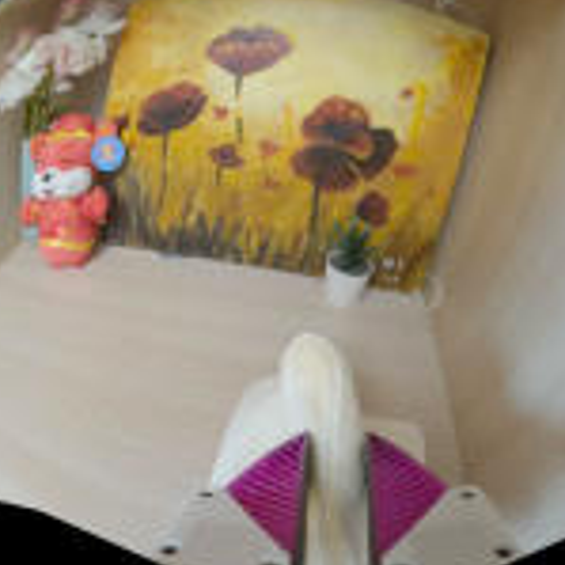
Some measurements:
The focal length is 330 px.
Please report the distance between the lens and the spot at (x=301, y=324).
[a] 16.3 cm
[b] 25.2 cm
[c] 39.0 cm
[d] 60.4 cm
c
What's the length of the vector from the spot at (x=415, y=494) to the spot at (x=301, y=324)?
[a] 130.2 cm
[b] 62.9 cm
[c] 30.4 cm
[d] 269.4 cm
c
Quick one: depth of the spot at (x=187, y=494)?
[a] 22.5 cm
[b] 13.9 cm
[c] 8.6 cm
a
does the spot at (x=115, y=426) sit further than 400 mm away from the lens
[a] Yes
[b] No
b
